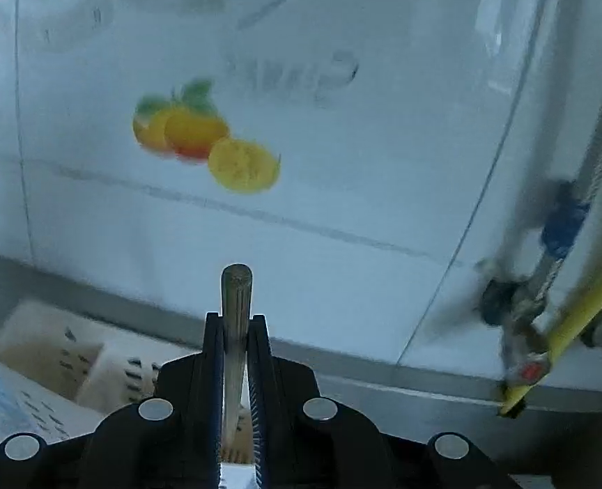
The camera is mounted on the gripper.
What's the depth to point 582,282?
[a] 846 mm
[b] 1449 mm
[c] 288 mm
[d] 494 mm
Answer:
[c]
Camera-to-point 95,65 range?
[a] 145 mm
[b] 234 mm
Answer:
[b]
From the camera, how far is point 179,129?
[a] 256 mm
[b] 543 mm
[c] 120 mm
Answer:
[a]
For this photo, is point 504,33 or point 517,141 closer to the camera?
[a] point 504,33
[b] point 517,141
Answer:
[a]
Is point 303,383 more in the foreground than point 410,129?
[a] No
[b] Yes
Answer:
[b]
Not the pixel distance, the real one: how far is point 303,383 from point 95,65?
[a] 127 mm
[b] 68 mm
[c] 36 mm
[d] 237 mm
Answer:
[d]
